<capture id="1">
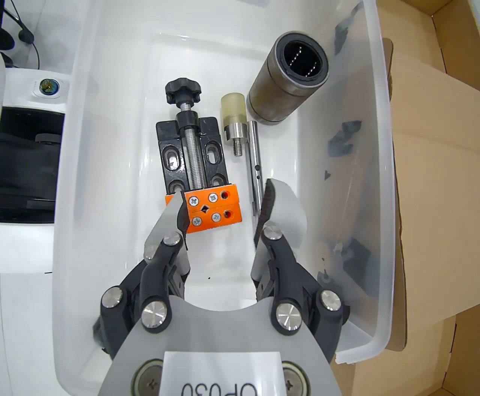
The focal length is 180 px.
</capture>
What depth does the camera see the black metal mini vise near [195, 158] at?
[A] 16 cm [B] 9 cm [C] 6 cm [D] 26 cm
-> A
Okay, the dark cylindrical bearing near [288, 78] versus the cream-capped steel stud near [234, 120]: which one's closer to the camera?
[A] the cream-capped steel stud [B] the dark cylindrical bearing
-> B
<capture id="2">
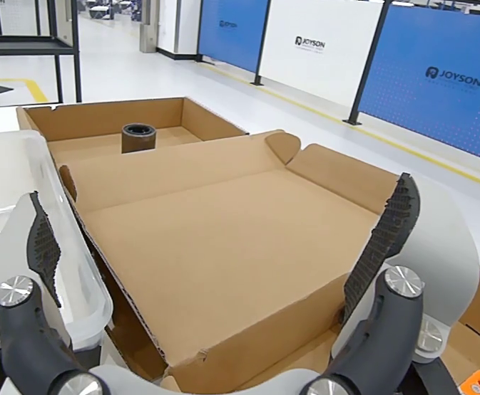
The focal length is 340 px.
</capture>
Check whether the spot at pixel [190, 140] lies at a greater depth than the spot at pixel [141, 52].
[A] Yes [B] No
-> B
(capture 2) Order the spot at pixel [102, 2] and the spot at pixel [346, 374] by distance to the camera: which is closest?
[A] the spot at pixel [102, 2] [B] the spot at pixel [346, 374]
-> B
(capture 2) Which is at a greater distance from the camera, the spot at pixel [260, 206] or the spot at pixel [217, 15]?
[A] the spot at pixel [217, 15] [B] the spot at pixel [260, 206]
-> A
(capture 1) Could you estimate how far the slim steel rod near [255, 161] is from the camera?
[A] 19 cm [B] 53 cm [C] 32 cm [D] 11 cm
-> A
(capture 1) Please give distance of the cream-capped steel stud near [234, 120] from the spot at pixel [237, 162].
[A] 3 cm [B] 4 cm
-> B
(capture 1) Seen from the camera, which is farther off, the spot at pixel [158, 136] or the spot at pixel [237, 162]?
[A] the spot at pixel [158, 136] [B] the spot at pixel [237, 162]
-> B
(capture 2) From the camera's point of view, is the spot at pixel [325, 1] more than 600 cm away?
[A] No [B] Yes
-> A
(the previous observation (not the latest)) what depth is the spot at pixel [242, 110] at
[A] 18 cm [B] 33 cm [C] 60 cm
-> A
